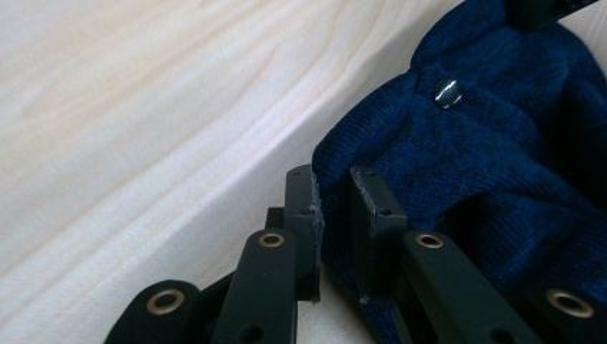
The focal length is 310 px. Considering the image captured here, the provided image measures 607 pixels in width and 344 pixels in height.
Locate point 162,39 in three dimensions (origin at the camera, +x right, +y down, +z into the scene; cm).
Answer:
(-7.2, -6.8, 15.8)

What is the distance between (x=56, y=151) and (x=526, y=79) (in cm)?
19.4

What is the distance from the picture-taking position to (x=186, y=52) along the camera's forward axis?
158 millimetres

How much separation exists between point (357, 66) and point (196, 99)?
0.091m

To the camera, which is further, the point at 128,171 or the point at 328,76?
the point at 328,76

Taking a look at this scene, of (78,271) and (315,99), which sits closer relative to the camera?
(78,271)

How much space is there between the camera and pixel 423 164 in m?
0.103

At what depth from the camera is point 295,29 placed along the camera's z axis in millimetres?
180

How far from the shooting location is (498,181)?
97mm

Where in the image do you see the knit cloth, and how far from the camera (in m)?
(488,164), 0.099 m

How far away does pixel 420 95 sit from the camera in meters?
0.116

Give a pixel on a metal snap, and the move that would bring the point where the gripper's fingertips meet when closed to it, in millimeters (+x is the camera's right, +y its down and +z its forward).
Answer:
(447, 93), offset (43, -36, -1)

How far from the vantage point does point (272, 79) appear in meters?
0.163

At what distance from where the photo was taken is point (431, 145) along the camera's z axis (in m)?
0.107

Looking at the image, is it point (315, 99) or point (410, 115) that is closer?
point (410, 115)

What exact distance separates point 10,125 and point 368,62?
0.174 meters

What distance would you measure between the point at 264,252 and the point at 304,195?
0.075ft

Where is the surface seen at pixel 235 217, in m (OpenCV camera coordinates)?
(-0.029, 0.019, 0.132)

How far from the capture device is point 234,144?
144mm
